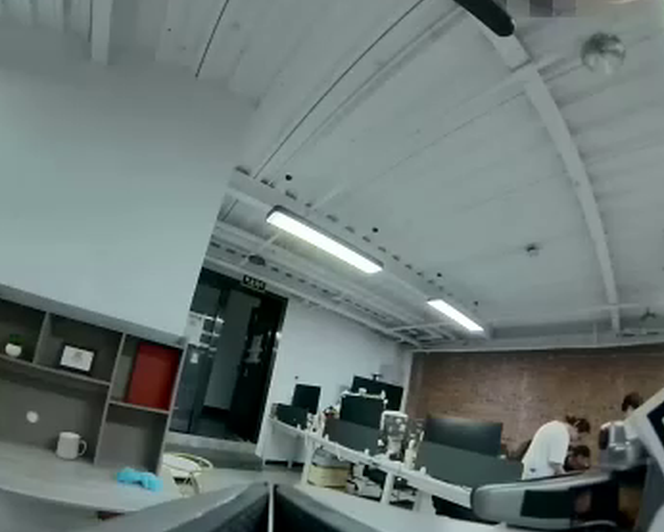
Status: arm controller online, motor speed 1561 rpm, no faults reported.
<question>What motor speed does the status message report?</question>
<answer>1561 rpm</answer>
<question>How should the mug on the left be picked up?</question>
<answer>Grip it gently by the handle or around its sides and keep it upright in case there is liquid inside.</answer>
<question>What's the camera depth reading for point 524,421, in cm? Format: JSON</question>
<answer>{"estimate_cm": 397}</answer>
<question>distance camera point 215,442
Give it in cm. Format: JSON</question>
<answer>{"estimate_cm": 329}</answer>
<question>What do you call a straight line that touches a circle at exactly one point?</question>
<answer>It is called a tangent.</answer>
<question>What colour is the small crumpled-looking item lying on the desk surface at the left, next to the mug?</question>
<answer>It is bright blue.</answer>
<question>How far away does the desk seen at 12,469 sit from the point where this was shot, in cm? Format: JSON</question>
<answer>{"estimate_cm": 39}</answer>
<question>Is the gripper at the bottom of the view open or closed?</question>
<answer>It looks closed.</answer>
